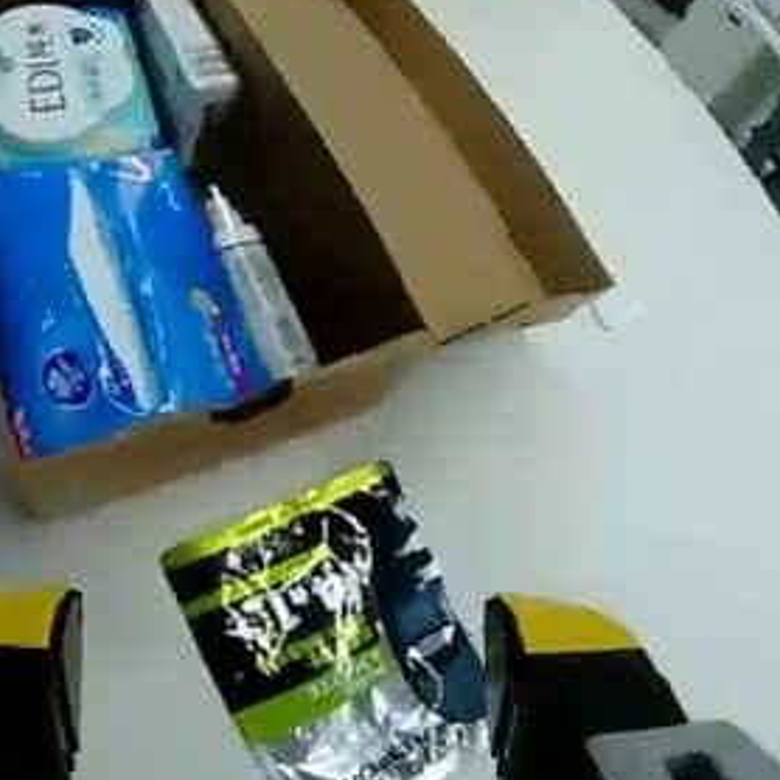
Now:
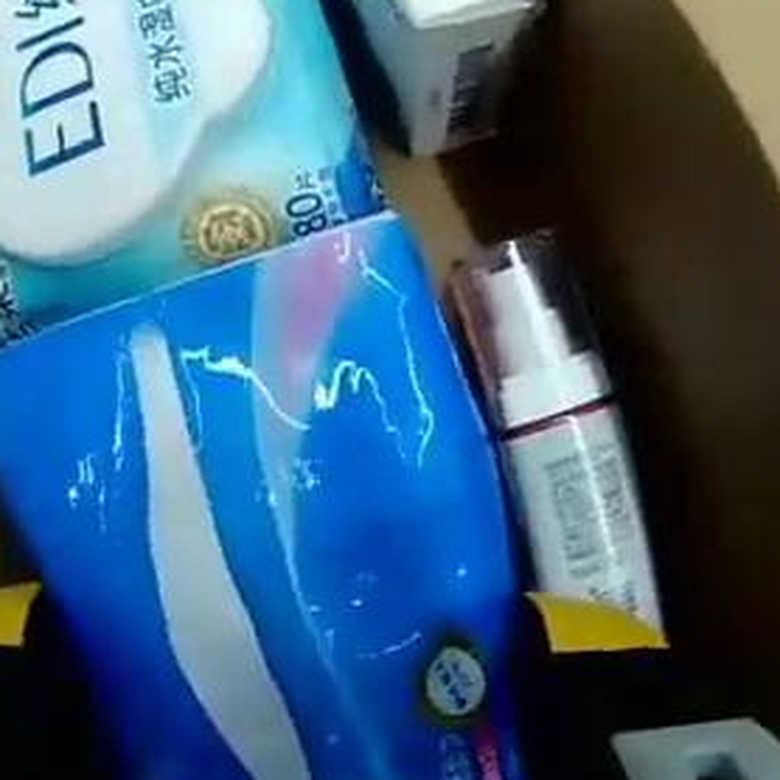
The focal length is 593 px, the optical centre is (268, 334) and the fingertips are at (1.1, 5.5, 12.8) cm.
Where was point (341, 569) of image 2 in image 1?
[158, 259]
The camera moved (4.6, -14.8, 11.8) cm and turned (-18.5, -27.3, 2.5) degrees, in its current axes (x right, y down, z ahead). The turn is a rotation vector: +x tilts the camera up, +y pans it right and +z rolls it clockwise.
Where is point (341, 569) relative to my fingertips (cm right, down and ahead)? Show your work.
In image 1: (158, 259)
Lens distortion: small
Without the rotation = (158, 259) rotated by (18.5, 27.3, -2.5) degrees = (445, 39)
Parallax in y = 39 - 569 = -530 px
Pixels from centre = 39 - 334 = -295 px
Depth = (focal length * move down - pixels from centre * move ahead) / parallax = (593 * (-14.8) - (-295) * 11.8) / (-530) = (-8776.4 - (-3481)) / (-530) = -5295.4 / (-530) = 10.0 cm
Right of the camera ≈ 1.3 cm
Down from the camera ≈ 4.2 cm
From the fingertips = (right, down, depth) - fingertips = (1.3, 4.2, 10.0) - (1.1, 5.5, 12.8) = (0.2, -1.3, -2.8) cm
Between the fingers? maybe
